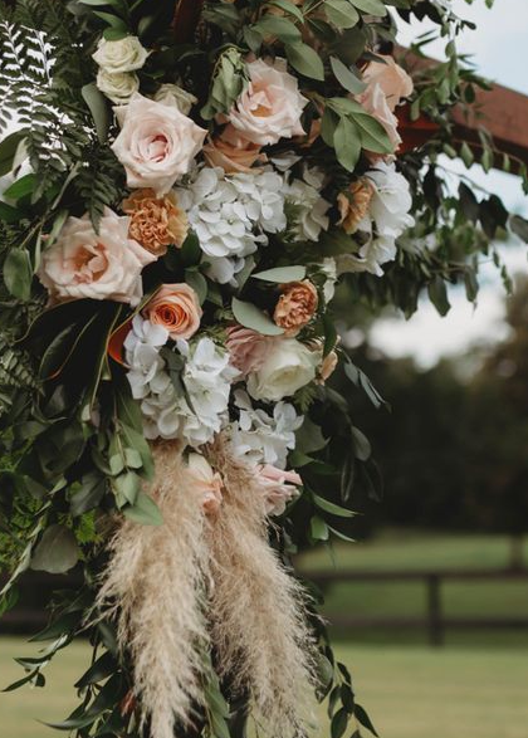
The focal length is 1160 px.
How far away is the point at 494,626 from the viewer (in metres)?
12.1

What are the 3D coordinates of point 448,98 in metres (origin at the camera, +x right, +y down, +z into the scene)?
(0.36, -0.53, 2.27)

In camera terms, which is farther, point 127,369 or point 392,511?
point 392,511

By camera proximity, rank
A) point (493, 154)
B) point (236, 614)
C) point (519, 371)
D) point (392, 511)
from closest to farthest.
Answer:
point (236, 614) < point (493, 154) < point (392, 511) < point (519, 371)

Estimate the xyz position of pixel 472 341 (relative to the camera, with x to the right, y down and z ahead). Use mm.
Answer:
(5373, -726, 30193)

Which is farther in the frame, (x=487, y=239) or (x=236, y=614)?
(x=487, y=239)

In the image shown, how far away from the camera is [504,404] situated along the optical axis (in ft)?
85.1

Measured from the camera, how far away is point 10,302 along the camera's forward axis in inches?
66.4

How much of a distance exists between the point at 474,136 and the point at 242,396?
52.4 inches

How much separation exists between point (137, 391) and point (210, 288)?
214 millimetres

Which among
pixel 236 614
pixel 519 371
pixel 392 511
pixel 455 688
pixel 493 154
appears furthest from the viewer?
pixel 519 371

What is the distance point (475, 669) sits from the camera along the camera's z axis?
1004 cm

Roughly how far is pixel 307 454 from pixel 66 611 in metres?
0.50

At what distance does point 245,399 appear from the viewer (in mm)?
1807

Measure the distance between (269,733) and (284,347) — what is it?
1.82 ft

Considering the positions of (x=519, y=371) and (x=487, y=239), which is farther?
(x=519, y=371)

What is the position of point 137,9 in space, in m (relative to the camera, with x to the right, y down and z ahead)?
(-0.19, -0.55, 1.74)

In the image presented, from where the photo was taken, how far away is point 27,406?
1.66 m

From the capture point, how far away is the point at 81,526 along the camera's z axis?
1.64 m

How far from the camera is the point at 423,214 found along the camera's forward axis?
265 centimetres

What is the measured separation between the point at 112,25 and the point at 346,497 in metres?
0.94

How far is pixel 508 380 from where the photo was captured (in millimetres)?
28197

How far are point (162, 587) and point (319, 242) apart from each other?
68 cm
